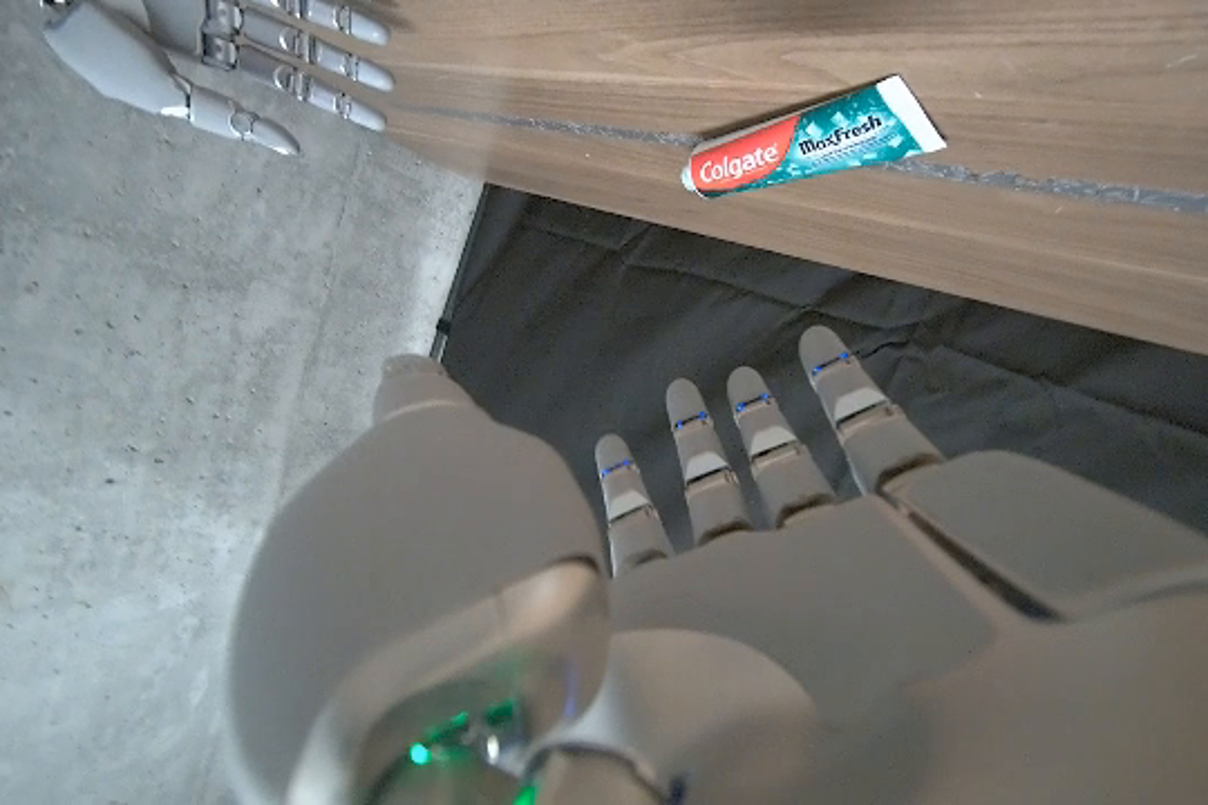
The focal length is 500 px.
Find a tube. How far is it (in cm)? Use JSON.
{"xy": [819, 137], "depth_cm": 28.5}
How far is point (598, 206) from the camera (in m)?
0.762
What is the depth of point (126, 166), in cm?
63.2
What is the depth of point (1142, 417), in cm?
44.4
